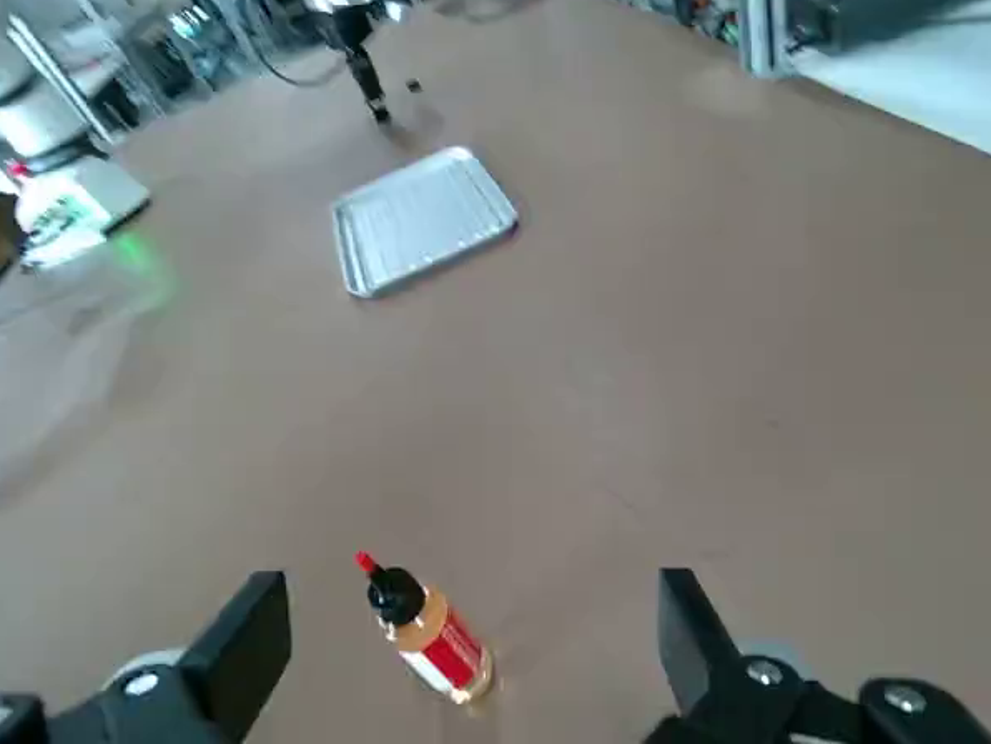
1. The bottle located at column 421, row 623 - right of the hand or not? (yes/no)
No.
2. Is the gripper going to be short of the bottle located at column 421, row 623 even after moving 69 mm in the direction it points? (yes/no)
Yes.
